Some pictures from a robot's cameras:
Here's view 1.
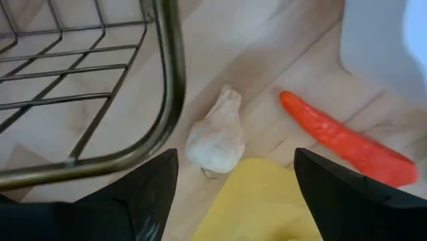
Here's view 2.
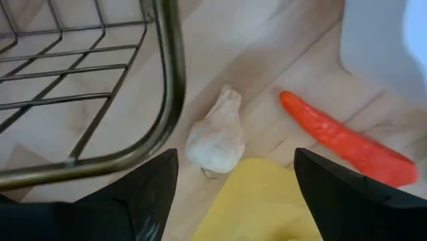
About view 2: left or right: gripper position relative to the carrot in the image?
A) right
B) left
B
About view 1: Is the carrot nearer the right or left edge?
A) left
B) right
B
